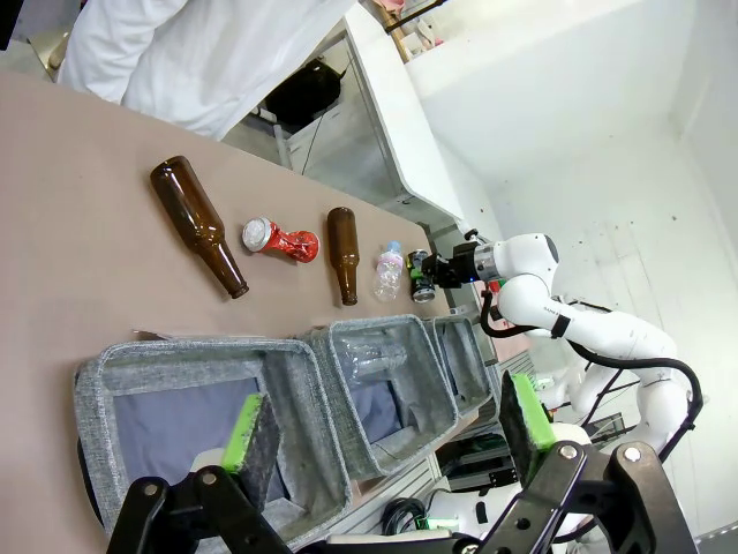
Input: Am I right that the spot at pixel (x=319, y=59) is closer to the camera than the spot at pixel (x=105, y=402), or not?
Output: no
Input: depth of the spot at pixel (x=206, y=414)
Roughly is fine. Tell me briefly.
Output: Roughly 43 centimeters.
Input: Which is farther from the spot the photo was taken from, the spot at pixel (x=392, y=284) or the spot at pixel (x=713, y=320)? Answer in a sentence.
Output: The farther one is the spot at pixel (x=713, y=320).
Input: Please determine how far apart the spot at pixel (x=656, y=182) and the spot at pixel (x=206, y=414) are. Roughly is fine. Answer in a sentence.
Output: I'd say 367 centimeters.
Input: What's the camera's distance to the spot at pixel (x=95, y=450)? Roughly is fine. Tell me briefly.
Output: Estimated at 27 centimeters.
Input: How far off is the spot at pixel (x=713, y=320) from the spot at pixel (x=95, y=450)? Roughly is fine. Answer in a sentence.
Output: I get 376 centimeters.
Input: How far away from the viewer does the spot at pixel (x=656, y=182) sit? Roughly is fine. Answer in a sentence.
Output: It's 285 centimeters away.
Input: How far would I have to move to get from the spot at pixel (x=105, y=402) to the spot at pixel (x=319, y=59) in a straight line? Roughly is fine. Tell me briefly.
Output: 233 centimeters or so.
